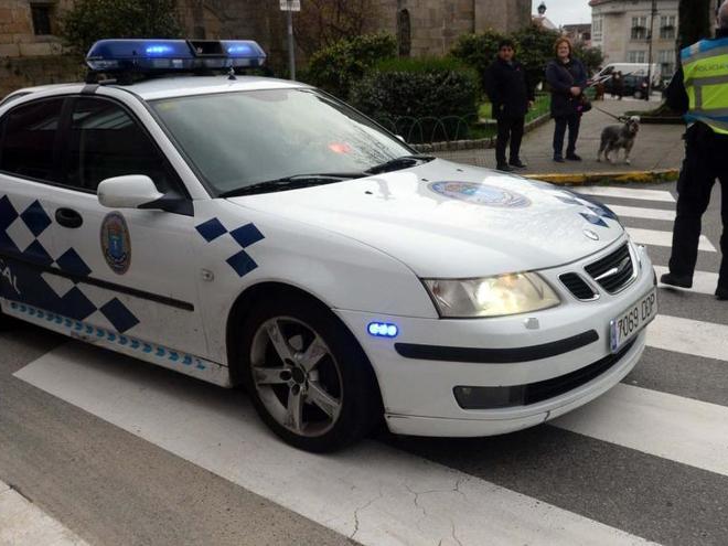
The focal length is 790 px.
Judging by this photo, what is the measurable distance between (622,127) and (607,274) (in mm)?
8135

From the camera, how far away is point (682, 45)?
55.4ft

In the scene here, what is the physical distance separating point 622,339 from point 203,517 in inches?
74.1

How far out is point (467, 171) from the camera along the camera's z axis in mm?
4488

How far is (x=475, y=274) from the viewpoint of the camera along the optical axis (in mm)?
3053

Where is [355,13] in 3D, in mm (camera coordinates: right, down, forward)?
(-253, -8072, 24644)

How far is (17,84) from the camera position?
2652cm

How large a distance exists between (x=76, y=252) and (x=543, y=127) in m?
14.3

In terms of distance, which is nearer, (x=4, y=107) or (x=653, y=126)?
(x=4, y=107)

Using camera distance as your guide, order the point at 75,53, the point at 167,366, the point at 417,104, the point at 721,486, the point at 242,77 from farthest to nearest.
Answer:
the point at 75,53
the point at 417,104
the point at 242,77
the point at 167,366
the point at 721,486

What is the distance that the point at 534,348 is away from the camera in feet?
9.90

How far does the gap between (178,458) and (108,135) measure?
178 cm

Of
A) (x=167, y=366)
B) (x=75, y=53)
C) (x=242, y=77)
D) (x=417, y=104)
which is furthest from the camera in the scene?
(x=75, y=53)

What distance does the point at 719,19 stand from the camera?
16.6 feet

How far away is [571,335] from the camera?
3.11 meters

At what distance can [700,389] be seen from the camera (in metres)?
4.02

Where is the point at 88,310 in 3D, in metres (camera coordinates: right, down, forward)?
(-1.49, 0.20, 4.33)

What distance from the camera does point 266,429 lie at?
375 cm

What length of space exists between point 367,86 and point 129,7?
10299 mm

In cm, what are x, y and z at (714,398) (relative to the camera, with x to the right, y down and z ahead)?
(175, 63, 391)

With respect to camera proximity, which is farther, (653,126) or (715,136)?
(653,126)

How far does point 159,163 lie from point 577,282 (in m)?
2.08

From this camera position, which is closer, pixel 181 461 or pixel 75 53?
pixel 181 461
